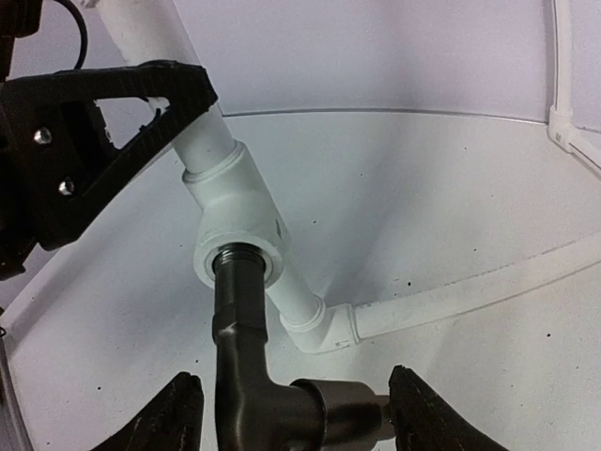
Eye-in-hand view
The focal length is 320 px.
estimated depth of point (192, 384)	4 in
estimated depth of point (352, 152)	18 in
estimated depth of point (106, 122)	24 in
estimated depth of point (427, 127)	17 in
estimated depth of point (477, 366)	8 in
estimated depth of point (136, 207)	22 in
